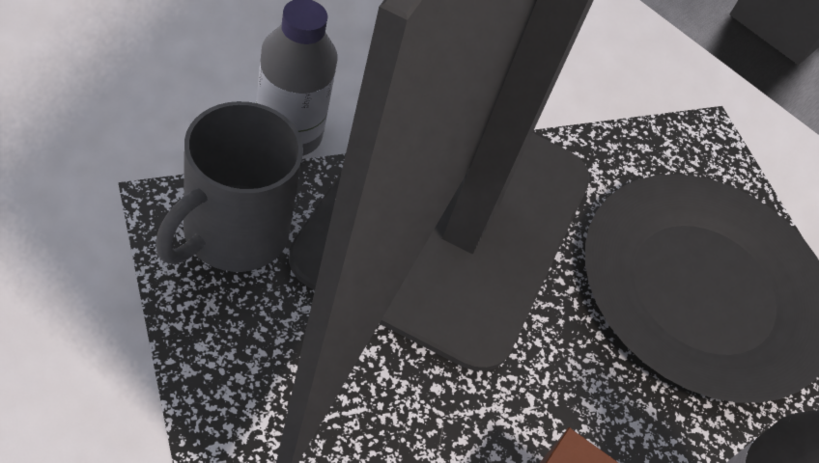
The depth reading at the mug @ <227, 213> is 0.613m.
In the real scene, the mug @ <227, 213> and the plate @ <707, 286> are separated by 0.366m, point to point.
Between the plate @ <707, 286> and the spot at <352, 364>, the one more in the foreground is the spot at <352, 364>.
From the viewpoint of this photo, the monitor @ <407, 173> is 0.377m away.
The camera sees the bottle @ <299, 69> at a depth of 0.664m.
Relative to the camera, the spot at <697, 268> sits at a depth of 0.745m.
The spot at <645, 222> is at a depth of 0.756m.
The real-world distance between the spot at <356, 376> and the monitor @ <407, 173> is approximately 0.292m.
